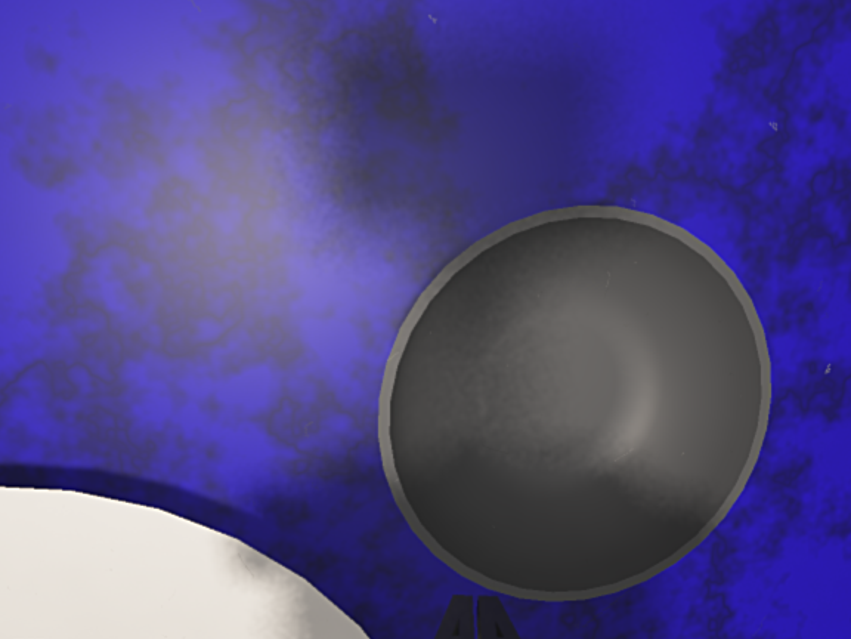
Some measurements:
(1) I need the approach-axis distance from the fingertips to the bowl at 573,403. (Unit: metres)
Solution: 0.101 m
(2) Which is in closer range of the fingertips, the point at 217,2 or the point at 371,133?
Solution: the point at 371,133
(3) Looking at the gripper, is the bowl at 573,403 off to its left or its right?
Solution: right
